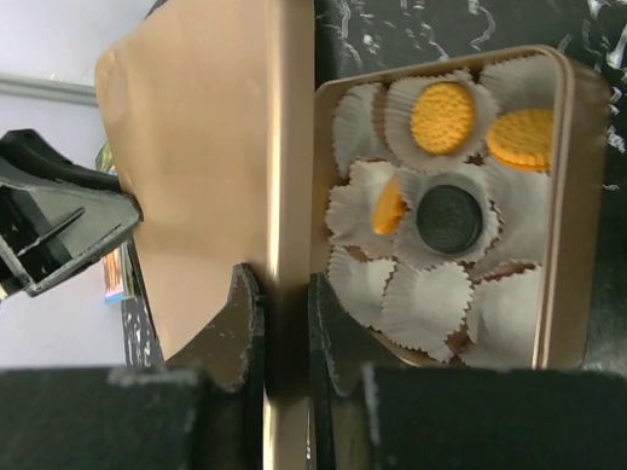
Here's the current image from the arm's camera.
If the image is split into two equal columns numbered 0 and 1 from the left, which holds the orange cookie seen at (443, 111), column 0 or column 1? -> column 1
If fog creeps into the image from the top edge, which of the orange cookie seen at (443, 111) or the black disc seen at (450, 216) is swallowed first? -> the orange cookie
